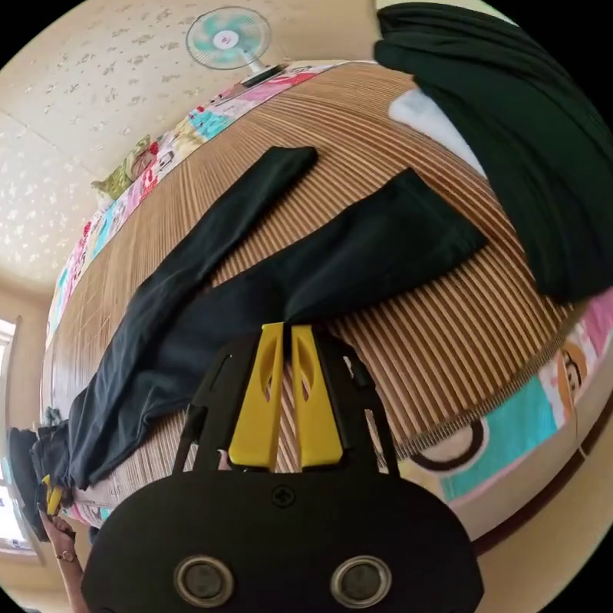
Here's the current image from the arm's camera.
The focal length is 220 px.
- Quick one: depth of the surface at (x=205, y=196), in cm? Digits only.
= 37.8
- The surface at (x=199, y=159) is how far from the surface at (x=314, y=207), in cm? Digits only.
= 49.9
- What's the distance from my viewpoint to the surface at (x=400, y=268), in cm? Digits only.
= 16.9
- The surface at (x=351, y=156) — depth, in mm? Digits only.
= 267
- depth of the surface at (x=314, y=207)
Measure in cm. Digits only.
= 25.2
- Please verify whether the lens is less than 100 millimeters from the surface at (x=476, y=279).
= No
